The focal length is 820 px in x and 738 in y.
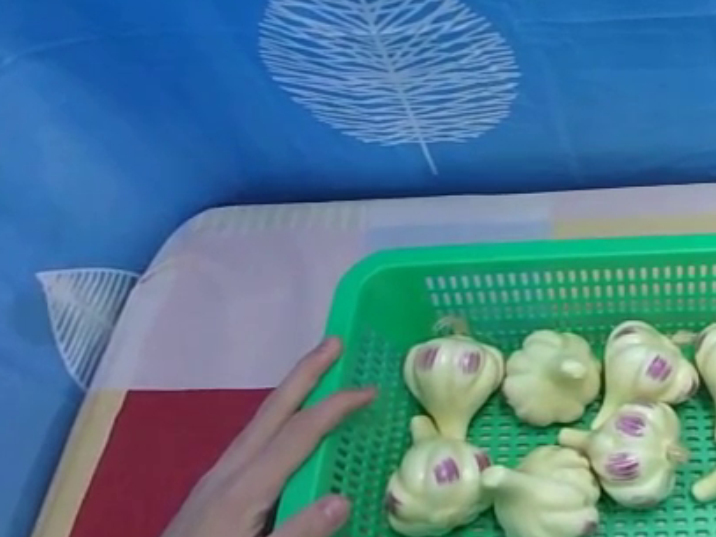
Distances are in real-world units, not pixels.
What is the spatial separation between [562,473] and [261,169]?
1.200ft

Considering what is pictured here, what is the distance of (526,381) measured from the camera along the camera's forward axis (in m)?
0.512

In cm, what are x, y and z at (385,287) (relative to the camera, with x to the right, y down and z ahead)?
(1.7, 1.3, 52.2)

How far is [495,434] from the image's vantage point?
550mm

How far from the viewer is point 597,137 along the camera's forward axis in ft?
1.945

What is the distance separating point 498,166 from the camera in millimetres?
647

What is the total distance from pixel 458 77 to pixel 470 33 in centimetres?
5.0

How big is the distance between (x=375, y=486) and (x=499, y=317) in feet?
0.438

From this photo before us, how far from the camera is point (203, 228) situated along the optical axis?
0.718 metres

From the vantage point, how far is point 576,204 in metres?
0.619

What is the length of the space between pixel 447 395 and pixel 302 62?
0.836 feet

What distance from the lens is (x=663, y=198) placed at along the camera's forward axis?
0.607 meters

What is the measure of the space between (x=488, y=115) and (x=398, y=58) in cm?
8.8

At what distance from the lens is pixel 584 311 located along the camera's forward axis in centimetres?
54.6

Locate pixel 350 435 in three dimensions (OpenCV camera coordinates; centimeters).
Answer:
(-0.1, 10.1, 49.6)

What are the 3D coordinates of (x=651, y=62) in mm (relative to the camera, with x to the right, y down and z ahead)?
(186, -148, 505)

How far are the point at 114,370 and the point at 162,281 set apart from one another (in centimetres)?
7.5

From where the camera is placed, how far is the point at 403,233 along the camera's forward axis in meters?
0.651
